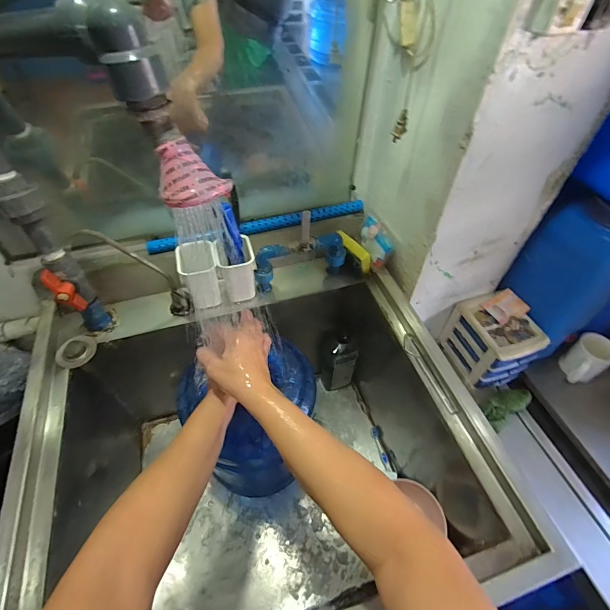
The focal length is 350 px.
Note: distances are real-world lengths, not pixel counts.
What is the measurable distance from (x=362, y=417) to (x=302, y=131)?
75.6cm

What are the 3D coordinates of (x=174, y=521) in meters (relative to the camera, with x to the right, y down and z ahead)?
(-0.134, 0.221, 0.362)

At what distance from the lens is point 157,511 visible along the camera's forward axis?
35.6 cm

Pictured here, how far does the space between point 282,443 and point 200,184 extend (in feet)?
0.916

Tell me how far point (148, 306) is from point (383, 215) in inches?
21.69

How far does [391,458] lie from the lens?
36.58 inches

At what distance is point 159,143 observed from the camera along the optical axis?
0.318 m

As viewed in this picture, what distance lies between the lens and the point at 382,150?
72.9 cm

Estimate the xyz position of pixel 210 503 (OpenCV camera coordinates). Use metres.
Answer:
(-0.228, 0.479, 0.857)

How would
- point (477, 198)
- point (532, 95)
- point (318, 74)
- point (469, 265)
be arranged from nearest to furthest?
point (532, 95) → point (477, 198) → point (469, 265) → point (318, 74)

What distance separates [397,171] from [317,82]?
5.752 ft

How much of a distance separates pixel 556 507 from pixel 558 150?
0.670m

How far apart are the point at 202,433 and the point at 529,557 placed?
0.465 metres

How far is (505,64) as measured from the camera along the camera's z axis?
427 mm

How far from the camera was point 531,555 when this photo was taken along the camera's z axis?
475 mm

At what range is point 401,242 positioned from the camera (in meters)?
0.748

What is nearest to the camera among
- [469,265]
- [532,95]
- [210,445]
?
[210,445]

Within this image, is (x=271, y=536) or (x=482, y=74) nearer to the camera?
(x=482, y=74)

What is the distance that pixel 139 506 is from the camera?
1.162 ft

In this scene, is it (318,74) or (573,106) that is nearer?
(573,106)

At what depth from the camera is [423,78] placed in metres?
0.556

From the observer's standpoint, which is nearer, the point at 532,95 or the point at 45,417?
the point at 532,95

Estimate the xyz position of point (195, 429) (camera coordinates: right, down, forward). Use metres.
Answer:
(-0.136, 0.154, 0.438)
